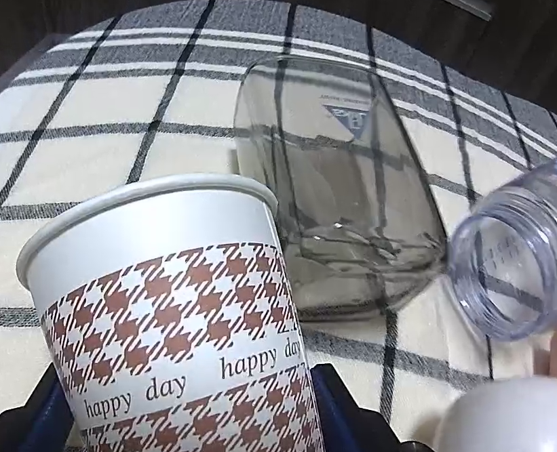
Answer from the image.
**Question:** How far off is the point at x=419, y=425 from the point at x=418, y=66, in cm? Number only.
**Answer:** 26

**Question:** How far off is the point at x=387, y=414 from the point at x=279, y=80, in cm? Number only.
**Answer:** 13

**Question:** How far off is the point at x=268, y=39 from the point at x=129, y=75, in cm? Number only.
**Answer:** 10

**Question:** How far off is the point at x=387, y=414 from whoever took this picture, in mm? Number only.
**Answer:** 146

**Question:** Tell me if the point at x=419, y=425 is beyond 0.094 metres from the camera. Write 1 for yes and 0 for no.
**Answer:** 1

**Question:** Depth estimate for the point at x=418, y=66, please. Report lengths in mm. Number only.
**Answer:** 297

